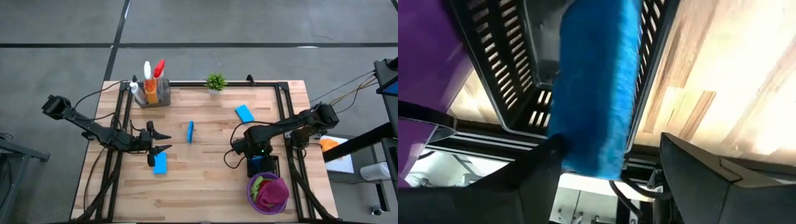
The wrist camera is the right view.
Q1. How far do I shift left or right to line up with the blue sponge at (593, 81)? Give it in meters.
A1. From here, 0.012 m to the left.

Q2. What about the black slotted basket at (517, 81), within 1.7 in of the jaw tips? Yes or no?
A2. no

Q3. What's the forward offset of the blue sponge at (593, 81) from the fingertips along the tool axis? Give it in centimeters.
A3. 0.5 cm from the fingertips.

